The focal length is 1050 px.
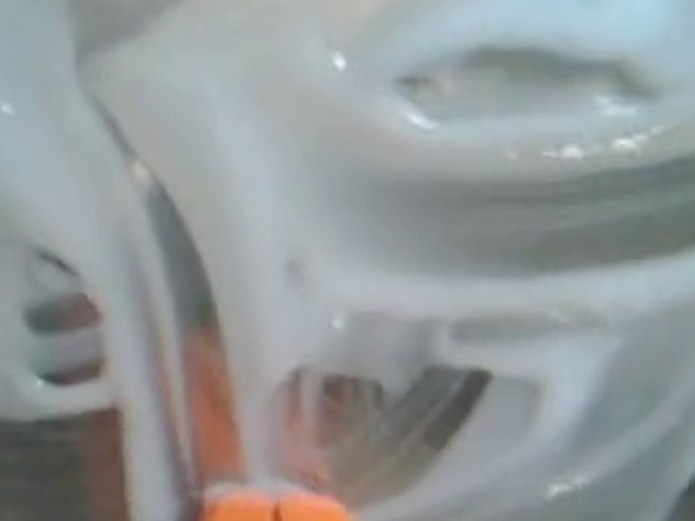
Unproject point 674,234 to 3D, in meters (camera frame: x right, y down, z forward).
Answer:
(0.038, -0.003, 0.126)

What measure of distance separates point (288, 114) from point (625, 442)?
0.057 m

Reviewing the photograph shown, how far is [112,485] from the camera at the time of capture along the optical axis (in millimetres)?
118

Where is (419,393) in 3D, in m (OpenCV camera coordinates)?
(0.008, 0.015, 0.123)

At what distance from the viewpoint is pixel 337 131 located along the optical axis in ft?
0.378

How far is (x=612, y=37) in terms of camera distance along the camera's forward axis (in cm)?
11.9

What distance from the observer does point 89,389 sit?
0.115 m

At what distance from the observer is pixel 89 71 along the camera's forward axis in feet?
0.360

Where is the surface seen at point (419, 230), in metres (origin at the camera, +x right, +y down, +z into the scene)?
(0.008, -0.003, 0.120)

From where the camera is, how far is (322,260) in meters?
0.118

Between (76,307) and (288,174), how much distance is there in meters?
0.027

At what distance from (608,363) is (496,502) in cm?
2.1

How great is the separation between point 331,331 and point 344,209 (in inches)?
0.55

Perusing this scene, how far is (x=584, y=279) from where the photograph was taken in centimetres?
12.4

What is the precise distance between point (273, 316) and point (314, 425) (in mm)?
14

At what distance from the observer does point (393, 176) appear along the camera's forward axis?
0.118 meters

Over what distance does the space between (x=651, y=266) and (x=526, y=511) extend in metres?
0.032

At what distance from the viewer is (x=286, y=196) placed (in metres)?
0.115
